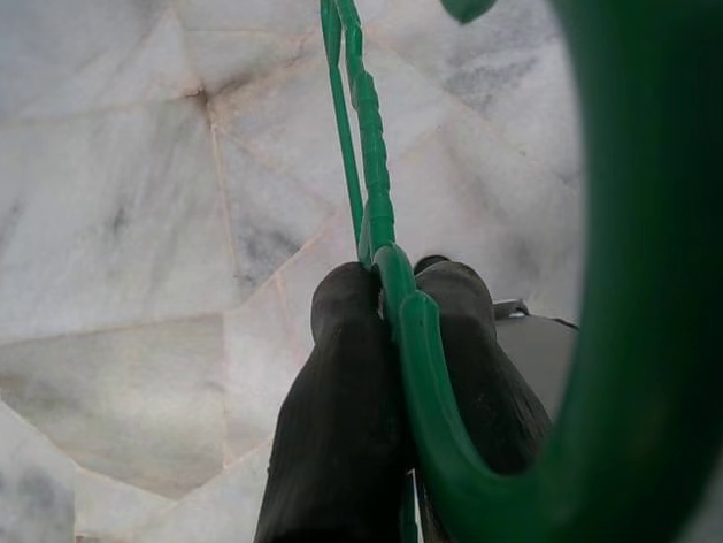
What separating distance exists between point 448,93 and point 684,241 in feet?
1.979

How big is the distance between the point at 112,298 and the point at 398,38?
0.537m

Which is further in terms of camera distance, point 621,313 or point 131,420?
point 131,420

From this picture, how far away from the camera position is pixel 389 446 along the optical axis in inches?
2.46

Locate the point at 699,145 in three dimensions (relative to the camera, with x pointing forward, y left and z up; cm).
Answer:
(7.3, -5.4, 2.0)

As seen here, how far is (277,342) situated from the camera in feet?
2.119

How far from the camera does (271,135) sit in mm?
632

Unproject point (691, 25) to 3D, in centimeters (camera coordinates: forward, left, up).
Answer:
(7.4, -5.3, 3.9)

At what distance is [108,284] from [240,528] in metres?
0.396

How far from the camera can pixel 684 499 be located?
0.068 meters

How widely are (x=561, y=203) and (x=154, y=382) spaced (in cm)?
61.7

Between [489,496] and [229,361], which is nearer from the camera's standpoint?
[489,496]

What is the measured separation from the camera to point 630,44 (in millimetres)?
79

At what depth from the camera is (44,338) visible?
654 millimetres

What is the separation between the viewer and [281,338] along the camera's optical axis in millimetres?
645

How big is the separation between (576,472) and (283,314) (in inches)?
23.26

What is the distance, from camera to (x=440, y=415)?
0.220 ft

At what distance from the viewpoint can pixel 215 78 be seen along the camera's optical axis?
2.088ft

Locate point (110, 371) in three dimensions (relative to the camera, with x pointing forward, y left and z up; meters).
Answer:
(0.653, 0.357, -0.142)

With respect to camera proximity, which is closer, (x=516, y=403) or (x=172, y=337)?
(x=516, y=403)

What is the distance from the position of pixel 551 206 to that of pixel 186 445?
0.607 m
